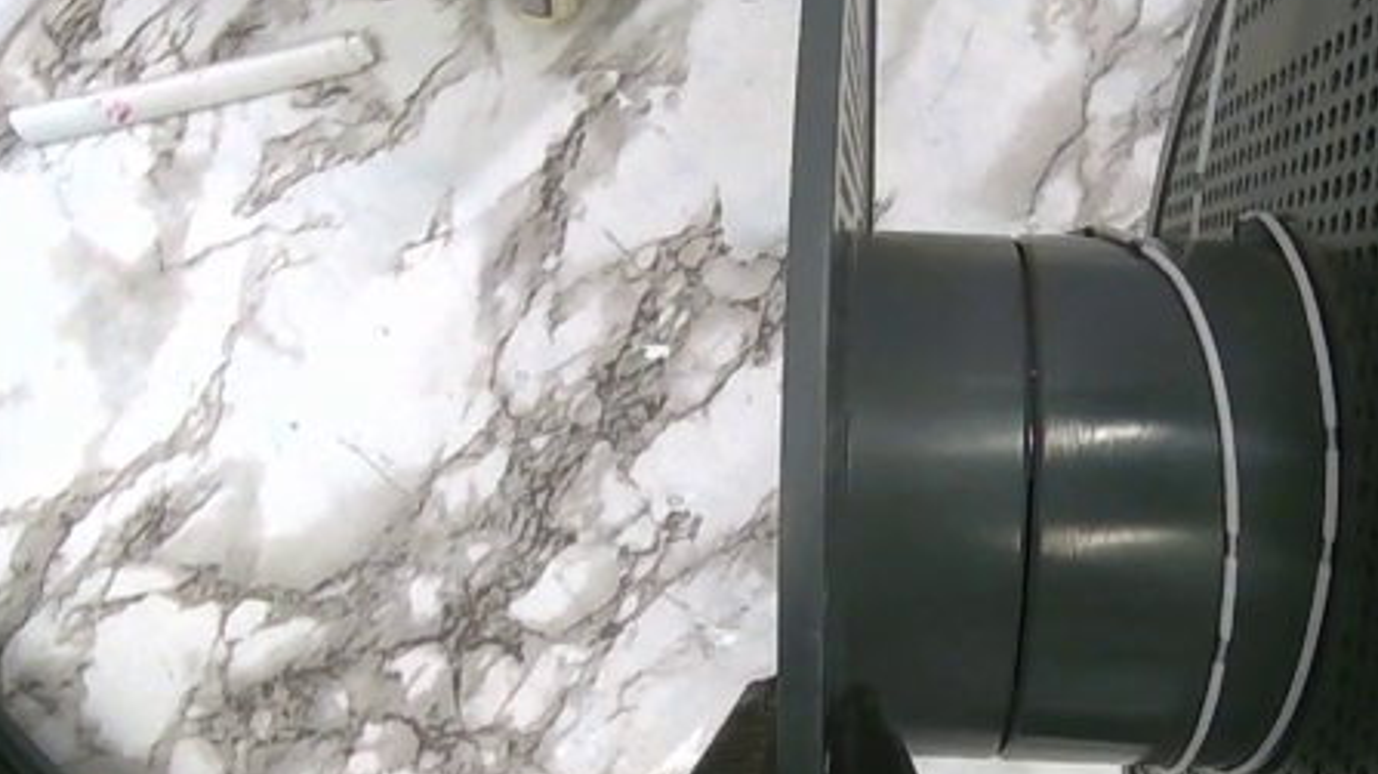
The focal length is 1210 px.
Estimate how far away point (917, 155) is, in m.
0.40
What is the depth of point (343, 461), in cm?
40.4
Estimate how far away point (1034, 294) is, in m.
0.16
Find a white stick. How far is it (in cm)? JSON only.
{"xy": [269, 72], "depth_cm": 40.4}
